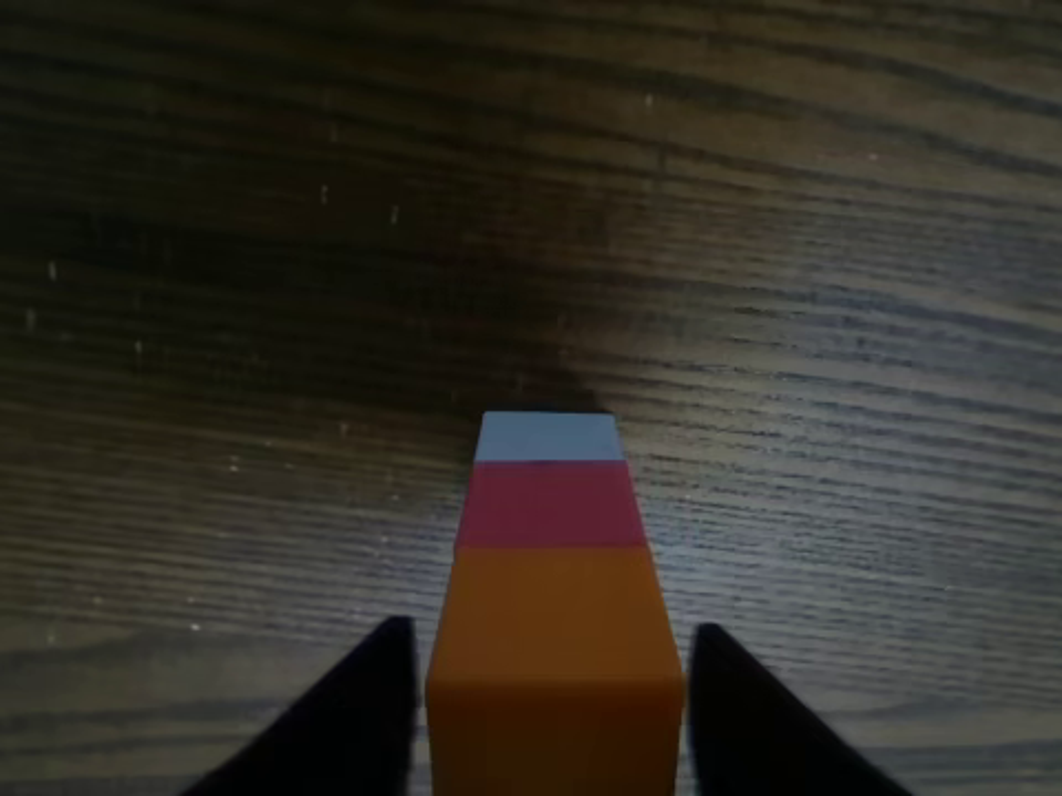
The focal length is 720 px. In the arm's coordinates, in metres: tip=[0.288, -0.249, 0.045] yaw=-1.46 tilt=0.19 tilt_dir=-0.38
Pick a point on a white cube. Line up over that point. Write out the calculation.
White cube: at (552, 434)
Spot straight below the gripper: (537, 492)
Offset right in the picture ≈ 0.003 m
Offset up in the picture ≈ 0.017 m
Picture right, in the arm's axes = (cos(yaw), sin(yaw)) = (cos(-1.46), sin(-1.46)) = (0.111, -0.994)
Picture up, in the arm's axes = (-sin(yaw), cos(yaw)) = (0.994, 0.111)
Move = offset right * picture right + offset up * picture up = 0.003 * (0.111, -0.994) + 0.017 * (0.994, 0.111) = (0.017, -0.001) m
Target = tip + move = (0.288, -0.249) + (0.017, -0.001) = (0.305, -0.250) m
Distance to move = sqrt(0.017^2 + (-0.001)^2) = 0.017 m
Lined up before the move (within 0.02 m)? 0.017 < 0.02, so yes
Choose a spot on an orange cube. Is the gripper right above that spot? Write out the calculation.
Orange cube: at (554, 644)
Spot straight below the gripper: (537, 492)
Offset right in the picture ≈ 0.001 m
Offset up in the picture ≈ 0.015 m, after correcting for the viewing angle (in raw pixels, the point is below the landing spot)
Picture right, in the arm's axes = (cos(yaw), sin(yaw)) = (cos(-1.46), sin(-1.46)) = (0.111, -0.994)
Picture up, in the arm's axes = (-sin(yaw), cos(yaw)) = (0.994, 0.111)
Move = offset right * picture right + offset up * picture up = 0.001 * (0.111, -0.994) + 0.015 * (0.994, 0.111) = (0.015, 0.001) m
Target = tip + move = (0.288, -0.249) + (0.015, 0.001) = (0.303, -0.248) m
Distance to move = sqrt(0.015^2 + 0.001^2) = 0.015 m
Lined up (within 0.02 m)? 0.015 < 0.02, so yes
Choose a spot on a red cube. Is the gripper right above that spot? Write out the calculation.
Red cube: at (552, 507)
Spot straight below the gripper: (537, 492)
Offset right in the picture ≈ 0.002 m
Offset up in the picture ≈ 0.017 m, after correcting for the viewing angle (in raw pixels, the point is below the landing spot)
Picture right, in the arm's axes = (cos(yaw), sin(yaw)) = (cos(-1.46), sin(-1.46)) = (0.111, -0.994)
Picture up, in the arm's axes = (-sin(yaw), cos(yaw)) = (0.994, 0.111)
Move = offset right * picture right + offset up * picture up = 0.002 * (0.111, -0.994) + 0.017 * (0.994, 0.111) = (0.017, 0.000) m
Target = tip + move = (0.288, -0.249) + (0.017, 0.000) = (0.305, -0.249) m
Distance to move = sqrt(0.017^2 + 0.000^2) = 0.017 m
Lined up (within 0.02 m)? 0.017 < 0.02, so yes
